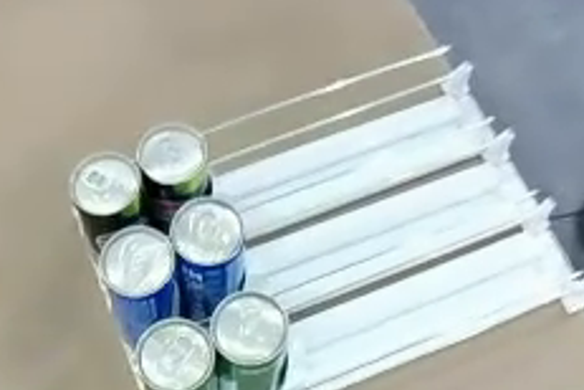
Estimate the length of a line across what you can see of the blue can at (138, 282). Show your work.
Actual span ≈ 4.5 cm
Opposite edges: (112, 292), (174, 270)
Span in pixels = √((174 − 112)² + (292 − 270)²) = 66 px
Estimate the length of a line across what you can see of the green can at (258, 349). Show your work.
Actual span ≈ 4.7 cm
Opposite edges: (216, 349), (286, 349)
Span in pixels = 286 − 216 = 70 px
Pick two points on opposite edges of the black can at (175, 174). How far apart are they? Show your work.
Actual span ≈ 4.8 cm
Opposite edges: (142, 180), (207, 170)
Span in pixels = √((207 − 142)² + (180 − 170)²) = 66 px
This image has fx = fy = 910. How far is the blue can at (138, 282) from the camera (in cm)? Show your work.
Distance from the camera = focal length × actual span ÷ span in pixels = 910 × 4.5 ÷ 66 = 62.0 cm
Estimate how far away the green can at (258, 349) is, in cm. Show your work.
Distance from the camera = focal length × actual span ÷ span in pixels = 910 × 4.7 ÷ 70 = 61.1 cm
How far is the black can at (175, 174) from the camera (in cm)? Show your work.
Distance from the camera = focal length × actual span ÷ span in pixels = 910 × 4.8 ÷ 66 = 66.2 cm
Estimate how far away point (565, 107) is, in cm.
186.2
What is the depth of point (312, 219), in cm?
78.0
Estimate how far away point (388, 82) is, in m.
0.838
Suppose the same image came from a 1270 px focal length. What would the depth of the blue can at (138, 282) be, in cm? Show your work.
Distance from the camera = focal length × actual span ÷ span in pixels = 1270 × 4.5 ÷ 66 = 86.6 cm
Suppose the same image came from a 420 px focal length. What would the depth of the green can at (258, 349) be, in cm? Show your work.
Distance from the camera = focal length × actual span ÷ span in pixels = 420 × 4.7 ÷ 70 = 28.2 cm
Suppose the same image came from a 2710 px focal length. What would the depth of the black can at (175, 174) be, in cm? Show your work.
Distance from the camera = focal length × actual span ÷ span in pixels = 2710 × 4.8 ÷ 66 = 197.1 cm
